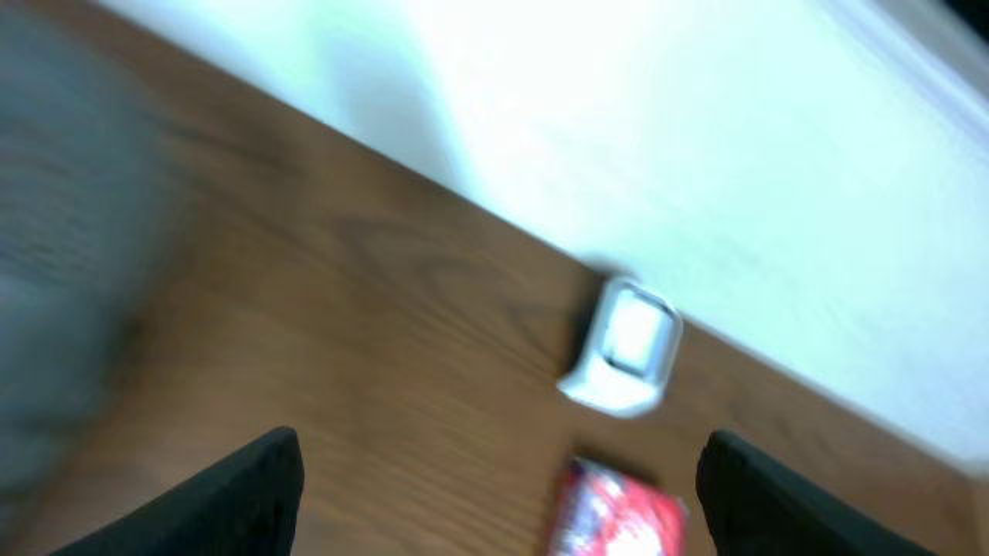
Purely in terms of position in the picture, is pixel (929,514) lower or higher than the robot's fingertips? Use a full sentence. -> Pixel (929,514) is lower in the picture.
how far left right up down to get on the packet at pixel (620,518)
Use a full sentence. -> In the wrist camera view, aligning the jaws with the packet at pixel (620,518) takes a move of 11.0 cm right and 31.8 cm down.
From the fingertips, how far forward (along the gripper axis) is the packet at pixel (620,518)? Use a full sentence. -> The approach-axis offset between the TCP and the packet at pixel (620,518) is 23.8 cm.
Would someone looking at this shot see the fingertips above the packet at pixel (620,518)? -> Yes.
